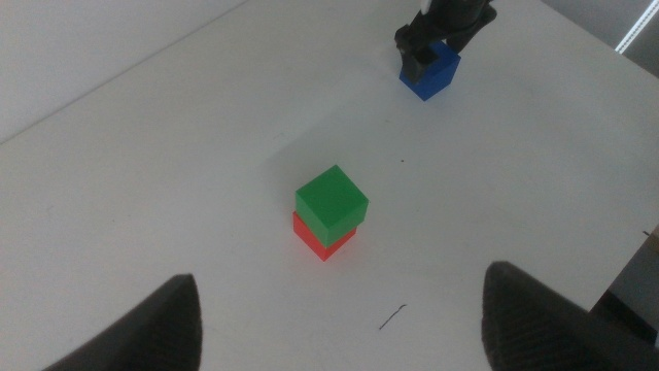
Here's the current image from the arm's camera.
### Please find the distance between the thin dark scratch at [391, 316] and the gripper's fingertips.
A: 244 mm B: 391 mm
B: 391 mm

